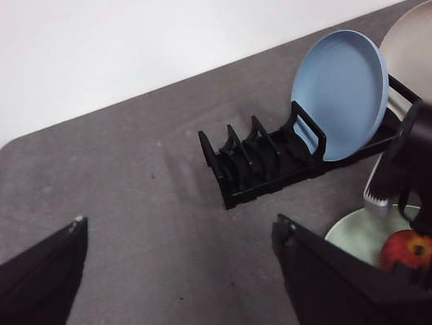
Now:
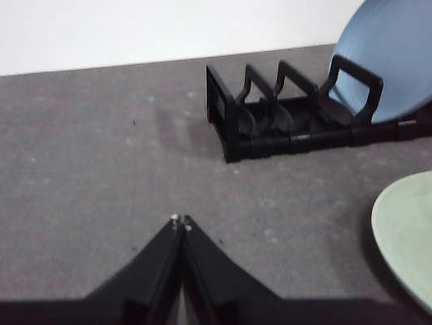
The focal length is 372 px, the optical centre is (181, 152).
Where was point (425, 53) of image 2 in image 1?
[355, 106]
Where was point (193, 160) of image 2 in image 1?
[203, 210]
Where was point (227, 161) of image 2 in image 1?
[227, 207]
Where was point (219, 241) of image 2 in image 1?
[232, 284]
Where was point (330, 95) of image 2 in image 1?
[294, 127]
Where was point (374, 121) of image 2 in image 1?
[324, 159]
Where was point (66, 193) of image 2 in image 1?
[125, 258]
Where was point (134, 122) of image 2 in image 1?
[152, 175]
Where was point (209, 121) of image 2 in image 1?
[208, 165]
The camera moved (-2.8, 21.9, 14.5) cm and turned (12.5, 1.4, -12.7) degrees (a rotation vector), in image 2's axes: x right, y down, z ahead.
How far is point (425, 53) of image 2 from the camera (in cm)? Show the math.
In image 1: (355, 106)
Lens distortion: small
Without the rotation = (355, 106) rotated by (-12.5, -1.4, 12.7) degrees = (342, 225)
Shift in y = 225 - 53 = 172 px
Pixels from centre = 225 - 152 = 73 px
Depth = (focal length · move down - pixels from centre · move ahead) / shift = (372 · 21.9 - 73 · 14.5) / 172 = (8146.8 - 1058.5) / 172 = 7088.3 / 172 = 41.2 cm
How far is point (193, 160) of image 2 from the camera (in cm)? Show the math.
In image 1: (203, 210)
Lens distortion: small
Without the rotation = (203, 210) rotated by (-12.5, -1.4, 12.7) degrees = (172, 299)
Shift in y = 299 - 160 = 139 px
Pixels from centre = 299 - 152 = 147 px
Depth = (focal length · move down - pixels from centre · move ahead) / shift = (372 · 21.9 - 147 · 14.5) / 139 = (8146.8 - 2131.5) / 139 = 6015.3 / 139 = 43.3 cm
